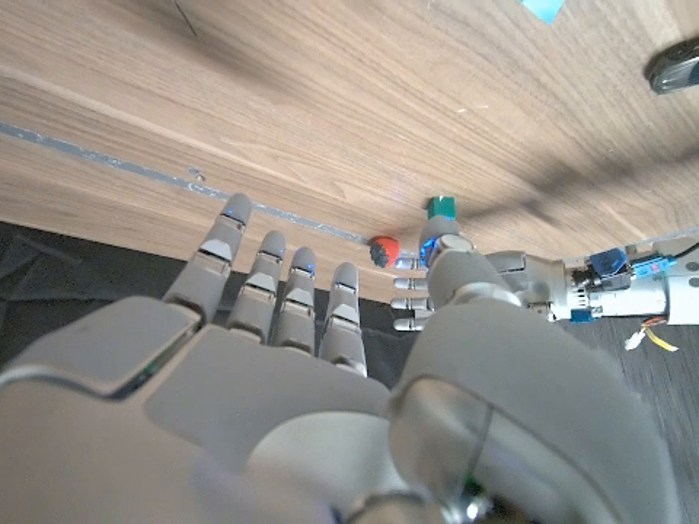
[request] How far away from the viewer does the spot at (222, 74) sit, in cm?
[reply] 24.3 centimeters
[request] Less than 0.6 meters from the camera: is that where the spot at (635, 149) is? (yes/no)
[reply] yes
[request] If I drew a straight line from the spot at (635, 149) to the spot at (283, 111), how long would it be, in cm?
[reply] 33.8 centimeters
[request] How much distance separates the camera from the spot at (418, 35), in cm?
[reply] 22.8 centimeters
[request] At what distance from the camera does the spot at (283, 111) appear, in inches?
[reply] 11.0 inches
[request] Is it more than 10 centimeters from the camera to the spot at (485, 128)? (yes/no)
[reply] yes
